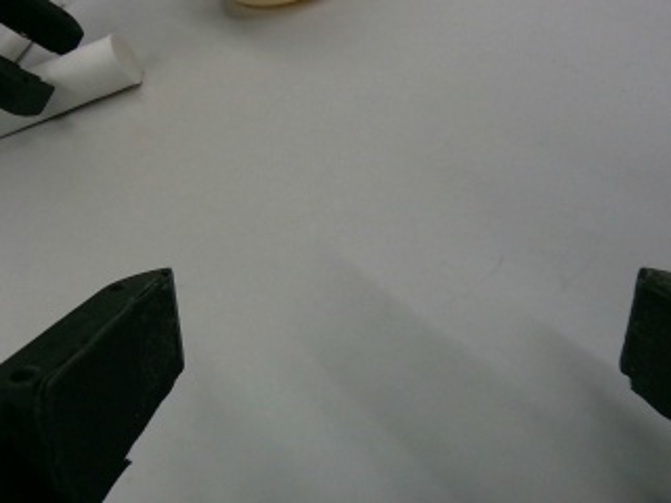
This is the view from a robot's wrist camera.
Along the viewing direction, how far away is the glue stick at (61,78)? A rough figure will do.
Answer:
23 centimetres
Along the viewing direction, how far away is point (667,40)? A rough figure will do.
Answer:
16 centimetres
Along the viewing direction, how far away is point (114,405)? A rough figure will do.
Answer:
7 centimetres
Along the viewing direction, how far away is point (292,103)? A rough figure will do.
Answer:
20 centimetres
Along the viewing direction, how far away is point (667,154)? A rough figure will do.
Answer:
14 centimetres
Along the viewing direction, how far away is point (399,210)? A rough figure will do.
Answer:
15 centimetres
